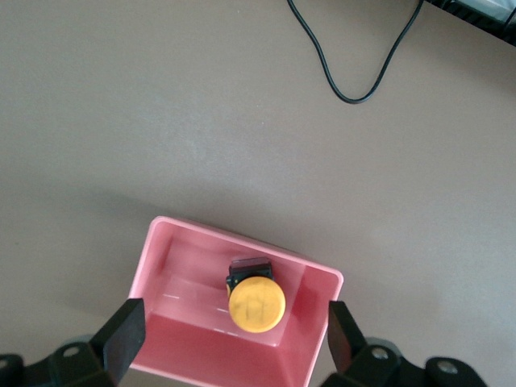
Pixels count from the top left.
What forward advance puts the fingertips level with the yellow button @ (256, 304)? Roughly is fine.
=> Approx. 2 in.
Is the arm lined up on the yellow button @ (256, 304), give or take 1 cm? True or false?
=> False.
